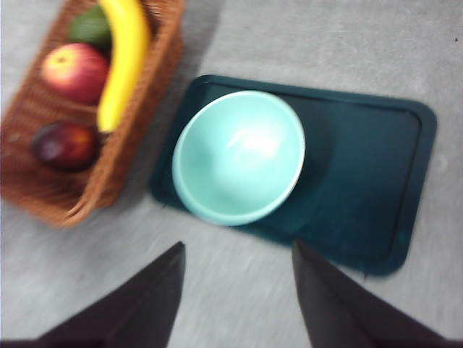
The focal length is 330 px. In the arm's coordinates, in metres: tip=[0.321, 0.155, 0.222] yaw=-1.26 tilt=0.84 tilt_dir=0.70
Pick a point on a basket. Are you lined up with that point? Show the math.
Basket: at (108, 178)
Spot straight below the gripper: (320, 285)
Error right in the image ≈ -0.194 m
Error up in the image ≈ 0.102 m
Image right, in the arm's axes = (cos(yaw), sin(yaw)) = (cos(-1.26), sin(-1.26)) = (0.306, -0.952)
Image up, in the arm's axes = (-sin(yaw), cos(yaw)) = (0.952, 0.306)
Move = error right × image right + error up × image up = -0.194 × (0.306, -0.952) + 0.102 × (0.952, 0.306) = (0.038, 0.216) m
Target = tip + move = (0.321, 0.155) + (0.038, 0.216) = (0.359, 0.371) m
Distance to move = √(0.038² + 0.216²) = 0.219 m
Lined up (within 0.02 m)? 0.219 ≥ 0.02, so no
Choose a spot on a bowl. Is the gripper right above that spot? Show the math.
Bowl: at (239, 156)
Spot straight below the gripper: (320, 285)
Error right in the image ≈ -0.070 m
Error up in the image ≈ 0.129 m
Image right, in the arm's axes = (cos(yaw), sin(yaw)) = (cos(-1.26), sin(-1.26)) = (0.306, -0.952)
Image up, in the arm's axes = (-sin(yaw), cos(yaw)) = (0.952, 0.306)
Move = error right × image right + error up × image up = -0.070 × (0.306, -0.952) + 0.129 × (0.952, 0.306) = (0.101, 0.106) m
Target = tip + move = (0.321, 0.155) + (0.101, 0.106) = (0.422, 0.261) m
Distance to move = √(0.101² + 0.106²) = 0.146 m
Lined up (within 0.02 m)? 0.146 ≥ 0.02, so no
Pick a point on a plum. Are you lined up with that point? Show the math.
Plum: at (65, 145)
Spot straight below the gripper: (320, 285)
Error right in the image ≈ -0.248 m
Error up in the image ≈ 0.143 m
Image right, in the arm's axes = (cos(yaw), sin(yaw)) = (cos(-1.26), sin(-1.26)) = (0.306, -0.952)
Image up, in the arm's axes = (-sin(yaw), cos(yaw)) = (0.952, 0.306)
Move = error right × image right + error up × image up = -0.248 × (0.306, -0.952) + 0.143 × (0.952, 0.306) = (0.060, 0.280) m
Target = tip + move = (0.321, 0.155) + (0.060, 0.280) = (0.381, 0.435) m
Distance to move = √(0.060² + 0.280²) = 0.286 m
Lined up (within 0.02 m)? 0.286 ≥ 0.02, so no
